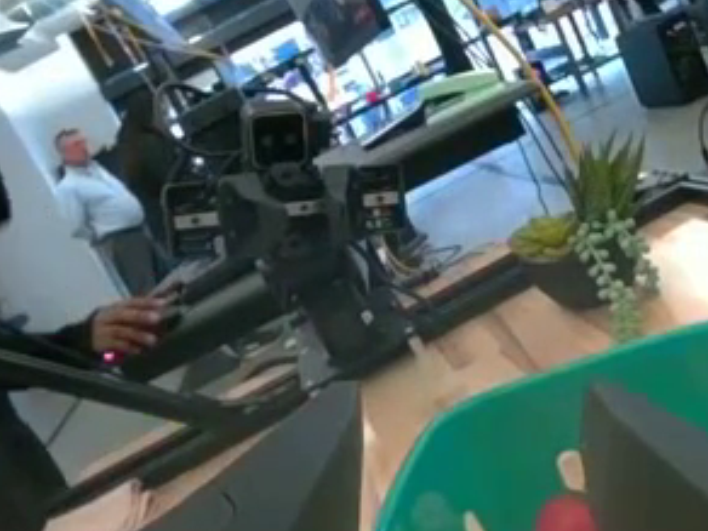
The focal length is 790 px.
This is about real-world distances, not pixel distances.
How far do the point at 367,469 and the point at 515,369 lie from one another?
0.139m

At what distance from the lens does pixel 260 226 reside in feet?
1.857

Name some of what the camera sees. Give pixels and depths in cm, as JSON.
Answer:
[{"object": "basket", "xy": [486, 466], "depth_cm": 37.5}]

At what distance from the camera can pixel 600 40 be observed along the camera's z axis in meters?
4.827

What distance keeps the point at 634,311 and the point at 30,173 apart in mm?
5055

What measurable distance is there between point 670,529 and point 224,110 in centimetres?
61.7

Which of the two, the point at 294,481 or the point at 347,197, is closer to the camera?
the point at 294,481

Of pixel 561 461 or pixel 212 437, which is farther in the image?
pixel 212 437

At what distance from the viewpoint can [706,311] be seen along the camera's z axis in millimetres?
546

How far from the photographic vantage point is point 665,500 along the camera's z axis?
76mm

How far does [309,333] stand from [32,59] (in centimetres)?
475.7

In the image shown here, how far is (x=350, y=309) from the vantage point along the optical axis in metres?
0.766

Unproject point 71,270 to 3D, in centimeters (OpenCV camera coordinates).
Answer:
(-184.2, 3.3, 529.1)

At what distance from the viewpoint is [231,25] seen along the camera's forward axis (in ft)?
16.294

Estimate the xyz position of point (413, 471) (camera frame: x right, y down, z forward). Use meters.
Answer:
(0.026, 0.089, 0.338)

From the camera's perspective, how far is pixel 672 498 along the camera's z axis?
0.075m

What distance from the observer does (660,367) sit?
35.2 cm

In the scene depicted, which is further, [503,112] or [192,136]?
[503,112]
